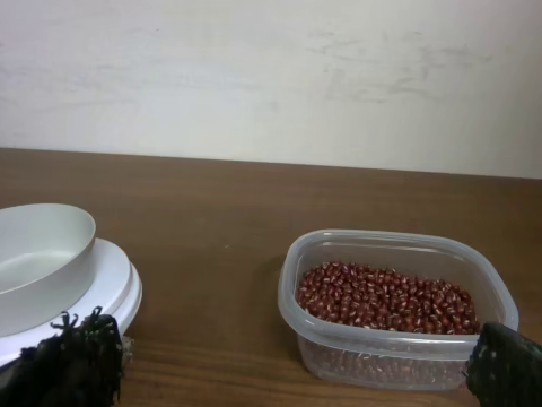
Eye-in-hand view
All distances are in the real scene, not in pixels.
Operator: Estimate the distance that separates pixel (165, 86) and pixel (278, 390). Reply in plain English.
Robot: About 49.7 cm.
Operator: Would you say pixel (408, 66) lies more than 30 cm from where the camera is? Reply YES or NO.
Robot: YES
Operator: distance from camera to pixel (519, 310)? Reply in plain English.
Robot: 32.5 cm, roughly.
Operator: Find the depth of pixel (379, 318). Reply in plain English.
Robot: 26.2 cm from the camera.
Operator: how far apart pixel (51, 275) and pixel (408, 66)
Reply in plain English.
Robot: My estimate is 50.8 cm.
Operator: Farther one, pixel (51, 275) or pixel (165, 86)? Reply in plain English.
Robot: Pixel (165, 86) is more distant.
